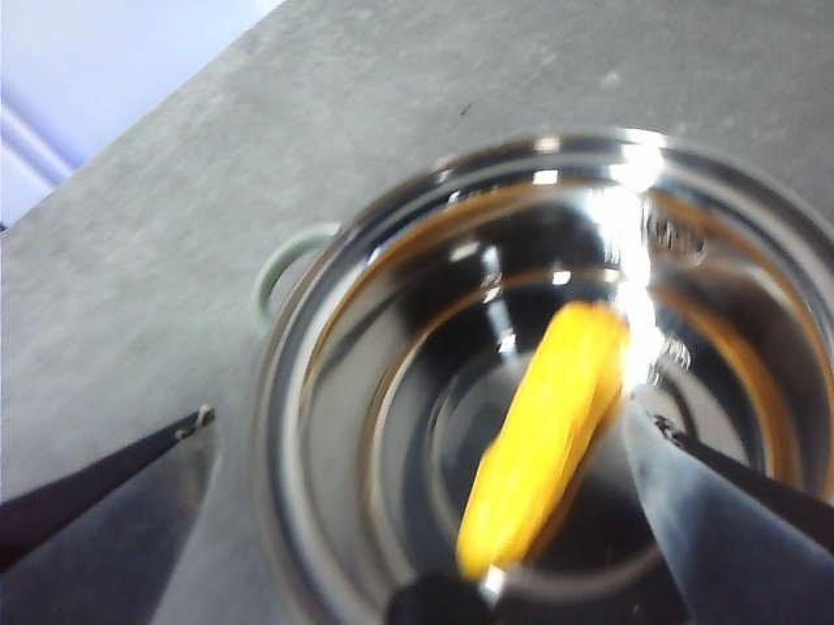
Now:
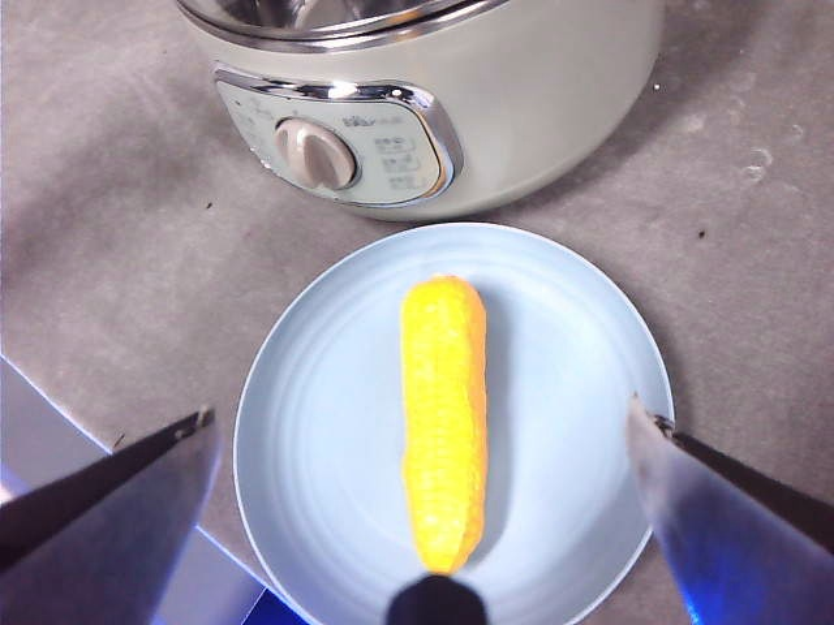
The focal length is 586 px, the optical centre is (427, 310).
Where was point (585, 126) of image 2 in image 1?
out of view
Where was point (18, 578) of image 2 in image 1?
on the gripper
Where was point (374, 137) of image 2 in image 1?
out of view
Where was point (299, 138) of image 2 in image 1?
out of view
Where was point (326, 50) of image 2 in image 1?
out of view
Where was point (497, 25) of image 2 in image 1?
out of view
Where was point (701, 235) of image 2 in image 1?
out of view
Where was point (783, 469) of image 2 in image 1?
out of view
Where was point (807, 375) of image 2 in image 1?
out of view
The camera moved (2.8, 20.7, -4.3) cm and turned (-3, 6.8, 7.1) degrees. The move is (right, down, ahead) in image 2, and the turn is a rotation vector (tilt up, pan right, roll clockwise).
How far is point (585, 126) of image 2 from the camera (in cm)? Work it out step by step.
Same point in image 1: out of view, so can't triangulate
Depth by eye ≈ 28.7 cm
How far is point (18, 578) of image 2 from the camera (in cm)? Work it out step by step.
Same point in image 1: it moves with the camera, so can't triangulate
Depth by eye ≈ 5.9 cm
